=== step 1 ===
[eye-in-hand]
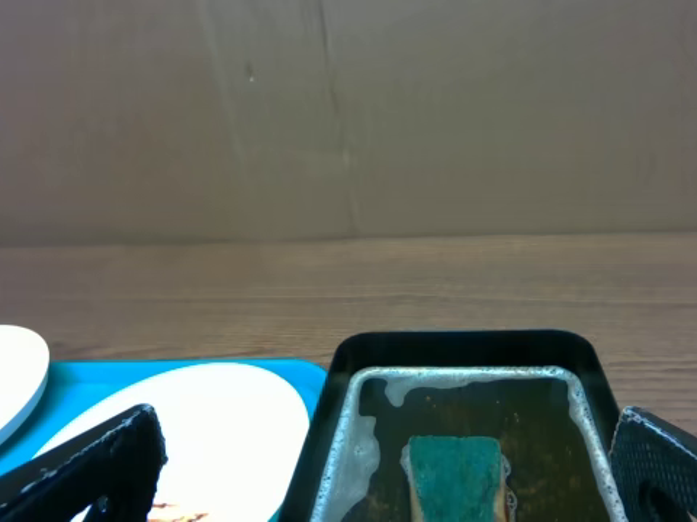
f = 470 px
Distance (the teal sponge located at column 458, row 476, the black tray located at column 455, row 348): 11.6 centimetres
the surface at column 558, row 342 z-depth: 33.8 centimetres
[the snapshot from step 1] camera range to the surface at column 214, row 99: 61.7 centimetres
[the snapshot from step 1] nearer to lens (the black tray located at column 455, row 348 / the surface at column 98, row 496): the surface at column 98, row 496
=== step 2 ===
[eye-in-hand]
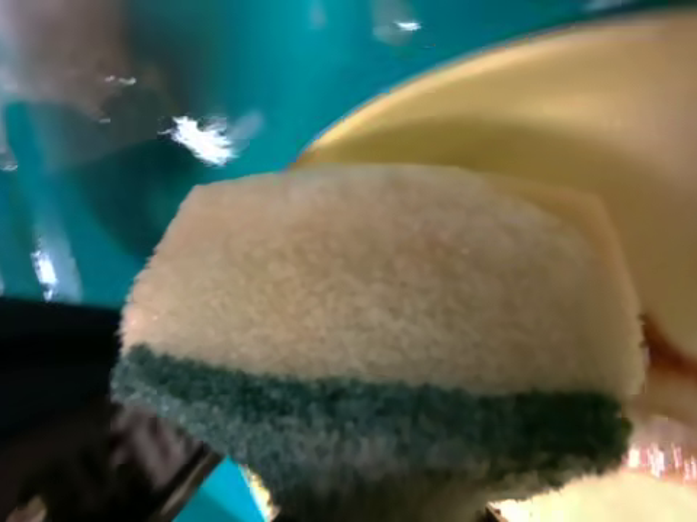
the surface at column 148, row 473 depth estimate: 11.5 centimetres
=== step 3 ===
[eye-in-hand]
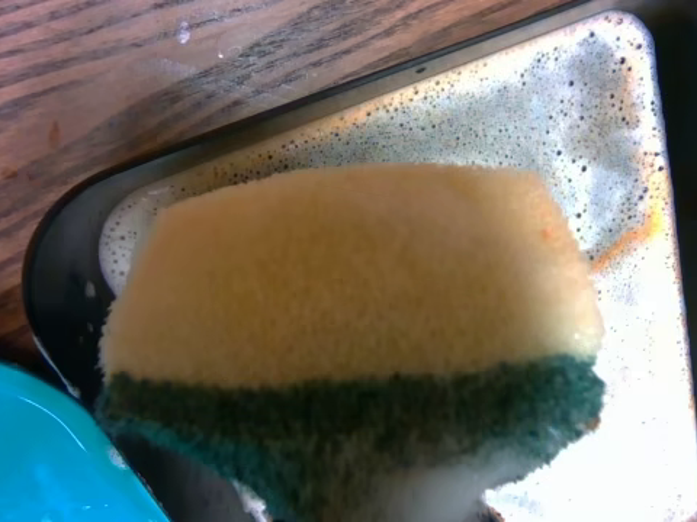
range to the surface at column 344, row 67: 13.4 centimetres
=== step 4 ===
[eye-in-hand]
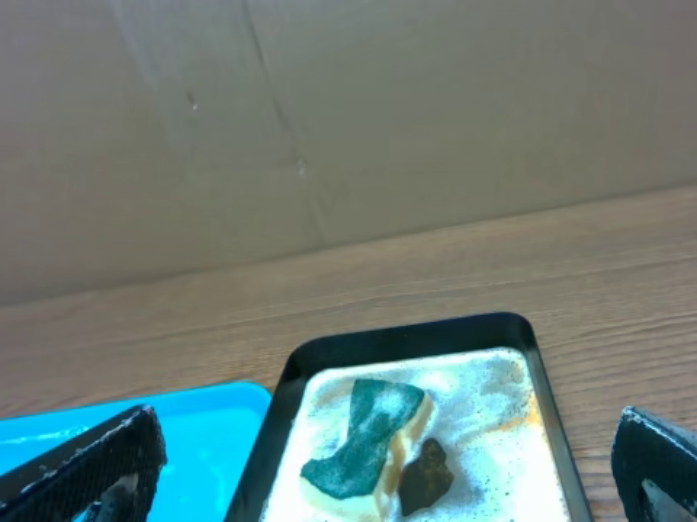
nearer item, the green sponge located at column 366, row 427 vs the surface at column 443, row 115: the green sponge located at column 366, row 427
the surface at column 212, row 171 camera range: 63.2 centimetres
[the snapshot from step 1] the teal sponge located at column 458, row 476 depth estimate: 26.0 centimetres
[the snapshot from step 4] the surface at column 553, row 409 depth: 28.8 centimetres
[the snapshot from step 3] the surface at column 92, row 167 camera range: 12.6 centimetres
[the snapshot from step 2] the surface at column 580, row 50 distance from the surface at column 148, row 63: 10.1 centimetres
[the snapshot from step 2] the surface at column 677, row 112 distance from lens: 5.9 centimetres
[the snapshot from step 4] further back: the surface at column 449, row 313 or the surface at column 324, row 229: the surface at column 324, row 229
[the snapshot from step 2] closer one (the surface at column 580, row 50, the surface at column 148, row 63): the surface at column 580, row 50
